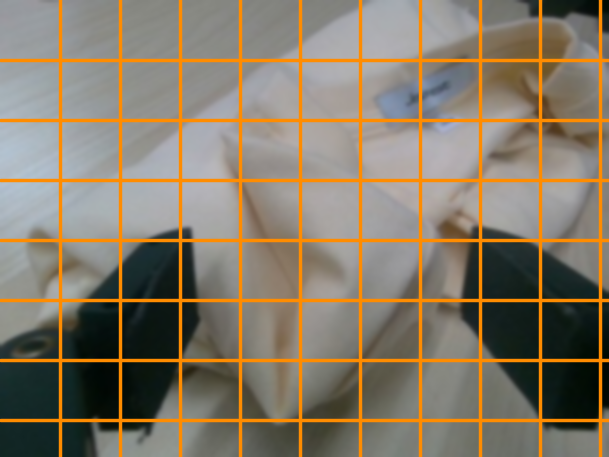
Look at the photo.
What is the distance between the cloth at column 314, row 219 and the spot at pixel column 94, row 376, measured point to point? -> about 6 cm
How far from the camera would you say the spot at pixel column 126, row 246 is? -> about 10 cm
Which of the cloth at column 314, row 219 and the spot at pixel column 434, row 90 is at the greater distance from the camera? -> the spot at pixel column 434, row 90
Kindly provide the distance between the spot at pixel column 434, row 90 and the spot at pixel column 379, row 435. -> about 15 cm
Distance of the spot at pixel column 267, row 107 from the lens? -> about 17 cm
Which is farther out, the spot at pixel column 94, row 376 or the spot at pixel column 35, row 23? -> the spot at pixel column 35, row 23
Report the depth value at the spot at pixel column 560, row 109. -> about 20 cm
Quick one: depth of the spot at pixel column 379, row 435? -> about 12 cm
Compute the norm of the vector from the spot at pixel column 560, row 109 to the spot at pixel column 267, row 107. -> about 14 cm
